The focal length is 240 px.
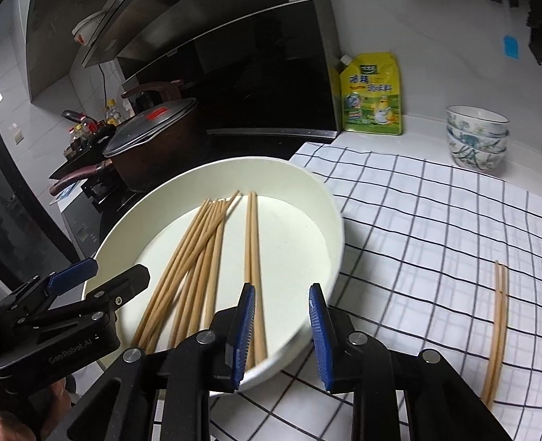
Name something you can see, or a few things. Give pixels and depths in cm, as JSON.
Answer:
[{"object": "checked cloth", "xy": [418, 211], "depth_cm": 27.6}, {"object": "chopsticks", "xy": [198, 257], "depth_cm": 27.1}]

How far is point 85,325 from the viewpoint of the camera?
8.0cm

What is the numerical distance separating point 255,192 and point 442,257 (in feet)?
0.827

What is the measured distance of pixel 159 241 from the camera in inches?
12.69

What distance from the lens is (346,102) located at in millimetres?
457

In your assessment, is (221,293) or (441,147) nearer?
(221,293)

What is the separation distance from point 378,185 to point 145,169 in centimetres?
35.5

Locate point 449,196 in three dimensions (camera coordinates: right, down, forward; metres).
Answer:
(0.251, -0.038, 0.275)

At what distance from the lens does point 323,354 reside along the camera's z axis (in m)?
0.072

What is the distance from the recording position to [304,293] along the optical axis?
214mm

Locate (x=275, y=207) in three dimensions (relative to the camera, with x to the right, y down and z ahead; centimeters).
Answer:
(0.6, -1.7, 30.9)

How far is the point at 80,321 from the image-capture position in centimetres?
8.3

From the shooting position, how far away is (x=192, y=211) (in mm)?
354

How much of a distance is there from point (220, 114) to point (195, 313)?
0.570 metres

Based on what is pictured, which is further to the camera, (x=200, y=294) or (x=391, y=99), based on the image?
(x=391, y=99)

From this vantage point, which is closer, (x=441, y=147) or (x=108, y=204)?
(x=441, y=147)

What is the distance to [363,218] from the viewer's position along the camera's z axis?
0.292 m

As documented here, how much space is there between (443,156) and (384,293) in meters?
0.314
